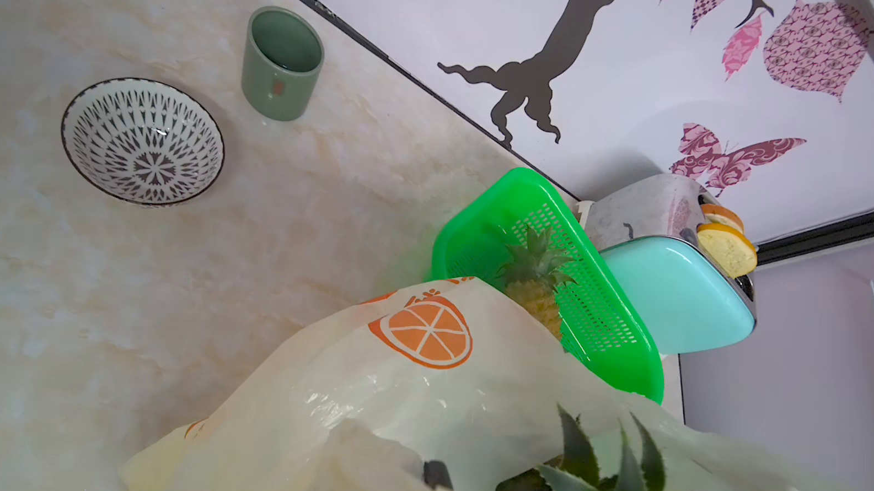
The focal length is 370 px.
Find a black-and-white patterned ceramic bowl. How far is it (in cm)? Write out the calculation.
Position in the image: (142, 138)
Opposite edges: (123, 199), (162, 83)
Apparent size = sqrt((162 - 123)^2 + (199 - 83)^2) = 122 px
Real size: about 10.5 cm
Distance from the camera = focal length * real size / apparent size = 370 * 10.5 / 122 = 31.8 cm
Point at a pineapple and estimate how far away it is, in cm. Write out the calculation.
Position in the image: (531, 275)
Opposite edges: (501, 270), (560, 284)
Apparent size = sqrt((560 - 501)^2 + (284 - 270)^2) = 61 px
Real size: about 8.1 cm
Distance from the camera = focal length * real size / apparent size = 370 * 8.1 / 61 = 49.1 cm
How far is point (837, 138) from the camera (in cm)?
56.5
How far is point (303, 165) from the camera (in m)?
0.452
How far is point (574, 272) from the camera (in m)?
0.572
